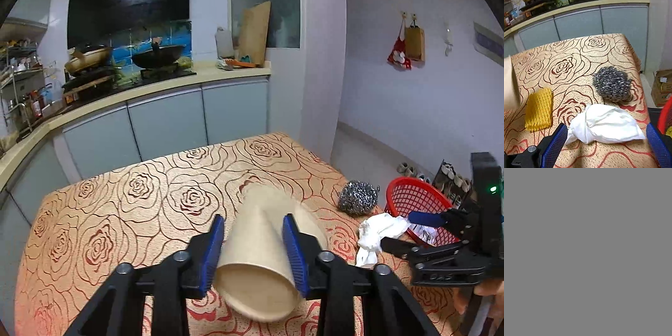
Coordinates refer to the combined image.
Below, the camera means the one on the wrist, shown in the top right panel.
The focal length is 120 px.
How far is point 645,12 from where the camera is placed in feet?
2.497

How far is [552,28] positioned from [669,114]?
0.989 metres

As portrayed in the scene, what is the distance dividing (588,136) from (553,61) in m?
0.245

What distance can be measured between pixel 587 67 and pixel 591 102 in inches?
3.83

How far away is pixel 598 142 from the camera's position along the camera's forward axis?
13.6cm

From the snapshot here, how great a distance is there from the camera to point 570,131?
0.457ft

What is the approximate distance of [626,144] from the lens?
0.126 m

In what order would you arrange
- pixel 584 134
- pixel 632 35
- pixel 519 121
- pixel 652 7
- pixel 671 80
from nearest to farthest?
pixel 584 134, pixel 519 121, pixel 652 7, pixel 671 80, pixel 632 35

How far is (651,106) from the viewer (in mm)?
898

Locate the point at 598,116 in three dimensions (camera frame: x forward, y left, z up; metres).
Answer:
(0.133, -0.011, -0.036)

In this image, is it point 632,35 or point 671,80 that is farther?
point 632,35

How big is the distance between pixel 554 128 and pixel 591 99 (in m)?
0.074

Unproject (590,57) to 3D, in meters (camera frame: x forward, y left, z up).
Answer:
(0.290, -0.006, 0.064)

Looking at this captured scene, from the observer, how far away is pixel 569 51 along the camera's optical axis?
0.345 metres

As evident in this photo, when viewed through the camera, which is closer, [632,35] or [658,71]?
[658,71]

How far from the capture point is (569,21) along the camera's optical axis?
855 millimetres

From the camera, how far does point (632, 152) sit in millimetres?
116
